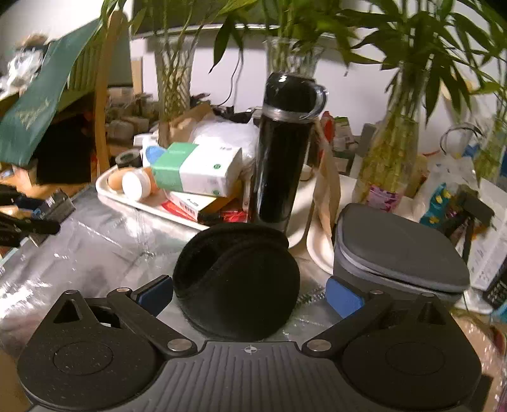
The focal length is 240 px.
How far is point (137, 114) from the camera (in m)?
0.95
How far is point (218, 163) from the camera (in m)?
0.35
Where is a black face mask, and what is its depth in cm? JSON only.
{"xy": [236, 275], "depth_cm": 22.4}
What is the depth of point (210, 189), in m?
0.36
